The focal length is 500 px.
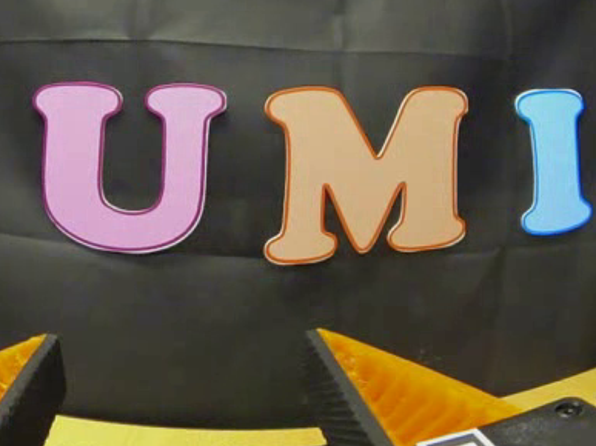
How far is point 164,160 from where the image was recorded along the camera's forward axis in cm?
69.2

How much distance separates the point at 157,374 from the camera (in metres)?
0.722

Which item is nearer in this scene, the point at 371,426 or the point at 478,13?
the point at 371,426

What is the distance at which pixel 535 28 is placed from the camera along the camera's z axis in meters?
0.732

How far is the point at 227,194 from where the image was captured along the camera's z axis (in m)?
0.708

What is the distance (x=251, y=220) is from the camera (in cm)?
71.7

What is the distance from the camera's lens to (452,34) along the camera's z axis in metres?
0.726

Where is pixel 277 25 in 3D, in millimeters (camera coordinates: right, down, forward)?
(-23, -347, 703)

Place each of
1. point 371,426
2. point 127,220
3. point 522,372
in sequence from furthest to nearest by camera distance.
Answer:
point 522,372
point 127,220
point 371,426

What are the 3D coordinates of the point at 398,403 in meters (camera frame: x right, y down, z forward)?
(0.028, 0.054, 0.118)

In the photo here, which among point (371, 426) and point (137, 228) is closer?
point (371, 426)

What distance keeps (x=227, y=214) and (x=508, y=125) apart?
486 millimetres

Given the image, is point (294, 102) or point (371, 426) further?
point (294, 102)

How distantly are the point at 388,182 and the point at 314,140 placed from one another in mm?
136

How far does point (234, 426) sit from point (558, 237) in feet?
2.094

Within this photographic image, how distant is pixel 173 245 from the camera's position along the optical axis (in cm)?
70.6

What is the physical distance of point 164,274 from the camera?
2.309ft

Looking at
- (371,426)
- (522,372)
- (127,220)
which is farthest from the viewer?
(522,372)

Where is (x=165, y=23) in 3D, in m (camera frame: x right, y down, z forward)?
(-0.203, -0.353, 0.683)

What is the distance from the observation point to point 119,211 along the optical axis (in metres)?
0.688

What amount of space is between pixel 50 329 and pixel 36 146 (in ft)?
1.097

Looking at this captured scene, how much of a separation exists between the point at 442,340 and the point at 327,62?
55.4 centimetres

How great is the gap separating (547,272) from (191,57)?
0.732 meters
